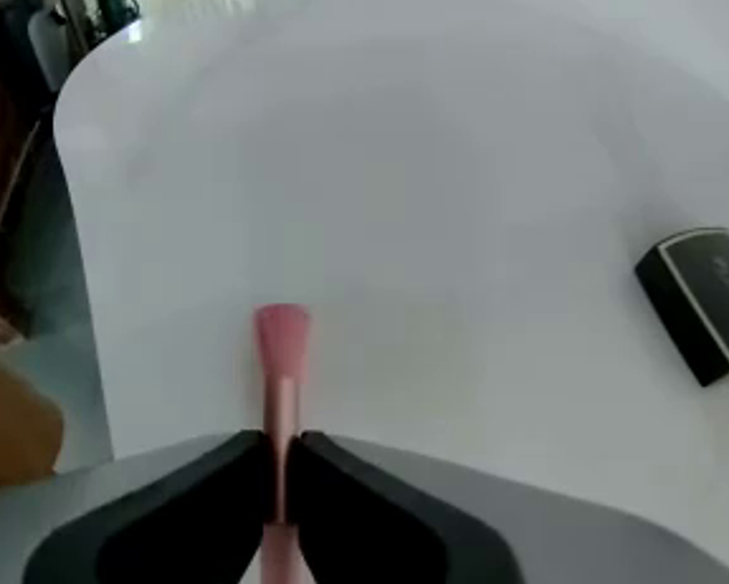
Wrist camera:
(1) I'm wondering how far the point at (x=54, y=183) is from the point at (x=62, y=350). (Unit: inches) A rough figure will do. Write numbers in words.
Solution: thirty-five inches
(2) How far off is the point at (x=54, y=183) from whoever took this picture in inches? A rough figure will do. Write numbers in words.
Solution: fifty-four inches
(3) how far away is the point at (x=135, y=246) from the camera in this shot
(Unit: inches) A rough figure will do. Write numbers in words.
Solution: seven inches
